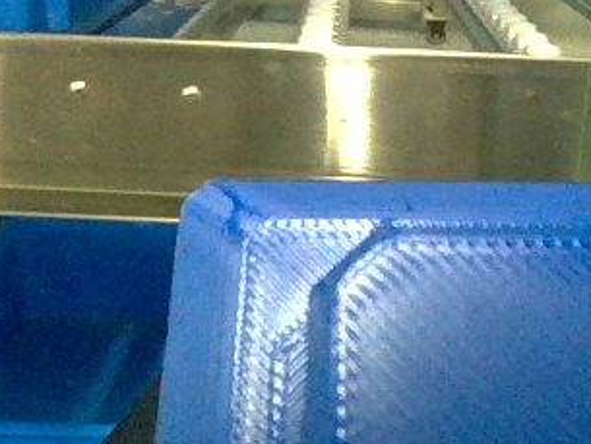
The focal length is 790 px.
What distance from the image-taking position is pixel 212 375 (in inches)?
2.51

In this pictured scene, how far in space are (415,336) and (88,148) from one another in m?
0.364

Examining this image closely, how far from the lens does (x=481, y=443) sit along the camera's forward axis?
0.203 feet

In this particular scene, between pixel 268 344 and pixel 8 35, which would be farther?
pixel 8 35

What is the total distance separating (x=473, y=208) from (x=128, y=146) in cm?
35.6

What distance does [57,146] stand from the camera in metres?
0.405

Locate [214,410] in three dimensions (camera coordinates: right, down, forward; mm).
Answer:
(-6, 15, 63)

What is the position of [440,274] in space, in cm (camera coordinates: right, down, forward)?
(1.2, 0.4, 6.4)

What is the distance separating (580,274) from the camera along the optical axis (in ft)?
0.208

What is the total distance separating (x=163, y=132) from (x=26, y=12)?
0.092 meters

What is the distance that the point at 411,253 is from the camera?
65 mm

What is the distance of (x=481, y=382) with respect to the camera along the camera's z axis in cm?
6.3

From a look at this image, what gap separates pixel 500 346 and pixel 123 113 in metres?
0.355

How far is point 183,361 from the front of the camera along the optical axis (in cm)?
6.4

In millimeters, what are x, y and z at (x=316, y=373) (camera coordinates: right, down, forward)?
(2, 12, 63)

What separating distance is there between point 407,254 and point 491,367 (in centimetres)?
1.1

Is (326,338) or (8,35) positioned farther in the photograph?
(8,35)

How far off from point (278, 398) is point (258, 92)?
33.7cm

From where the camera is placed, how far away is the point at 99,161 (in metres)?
0.409

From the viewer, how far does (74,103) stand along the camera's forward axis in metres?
0.395
